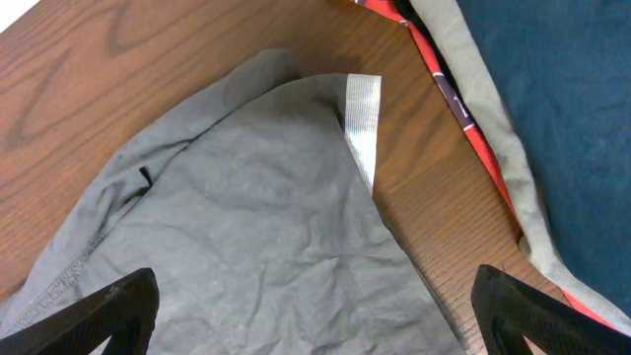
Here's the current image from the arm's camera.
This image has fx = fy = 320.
Operator: Please tell me the depth of pixel (338, 131) as seen from the camera.
1: 12.2 cm
2: 6.7 cm
3: 22.4 cm
Robot: 3
Operator: Please tell me the depth of pixel (221, 307) as seen from the camera.
1: 52.5 cm
2: 25.8 cm
Robot: 2
Operator: Please tell me the depth of pixel (166, 151) as seen from the camera.
1: 46.8 cm
2: 25.3 cm
Robot: 2
Operator: Please tell me the depth of pixel (573, 181) as seen from the camera.
1: 2.0 cm
2: 4.3 cm
3: 19.5 cm
4: 9.2 cm
Robot: 3
Operator: Please tell me the depth of pixel (494, 14) as seen from the camera.
1: 13.7 cm
2: 19.7 cm
Robot: 2
Operator: Please tell me the depth of pixel (609, 155) as seen from the camera.
1: 12.3 cm
2: 8.0 cm
3: 18.9 cm
Robot: 3
Operator: Estimate the true distance between pixel (494, 14) and pixel (258, 136).
1: 34.4 cm
2: 17.5 cm
3: 24.5 cm
Robot: 2
